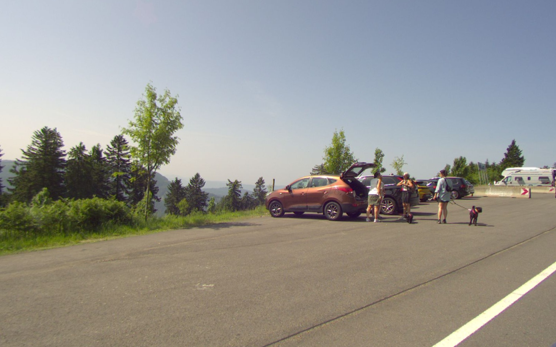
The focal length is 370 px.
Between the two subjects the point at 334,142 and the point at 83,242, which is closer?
the point at 83,242

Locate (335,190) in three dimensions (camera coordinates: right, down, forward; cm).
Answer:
(206, 61, 1341)

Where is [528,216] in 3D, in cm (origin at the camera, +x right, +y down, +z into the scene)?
(943, 157, 1448)

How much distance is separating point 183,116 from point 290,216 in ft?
19.0

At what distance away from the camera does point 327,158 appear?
25.9 metres

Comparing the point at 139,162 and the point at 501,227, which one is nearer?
the point at 501,227

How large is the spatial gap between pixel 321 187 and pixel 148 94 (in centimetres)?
701

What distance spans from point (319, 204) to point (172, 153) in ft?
18.8

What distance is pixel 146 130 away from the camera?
39.7ft

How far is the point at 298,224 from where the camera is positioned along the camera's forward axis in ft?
39.1

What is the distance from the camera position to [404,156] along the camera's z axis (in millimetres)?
39887

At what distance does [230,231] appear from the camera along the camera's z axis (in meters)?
10.7

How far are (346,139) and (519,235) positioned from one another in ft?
56.2

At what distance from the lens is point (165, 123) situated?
12645 millimetres

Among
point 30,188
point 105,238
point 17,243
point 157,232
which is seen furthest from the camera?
point 30,188

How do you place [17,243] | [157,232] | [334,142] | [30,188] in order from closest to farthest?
1. [17,243]
2. [157,232]
3. [334,142]
4. [30,188]

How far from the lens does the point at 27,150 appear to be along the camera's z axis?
235 ft

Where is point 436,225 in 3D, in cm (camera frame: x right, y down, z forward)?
(493, 156, 1178)

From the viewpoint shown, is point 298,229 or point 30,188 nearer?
point 298,229

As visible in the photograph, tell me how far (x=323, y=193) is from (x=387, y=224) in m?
2.62

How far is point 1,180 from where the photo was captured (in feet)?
236

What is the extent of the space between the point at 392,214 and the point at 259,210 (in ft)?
19.8

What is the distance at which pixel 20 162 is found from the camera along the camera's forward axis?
74247 mm
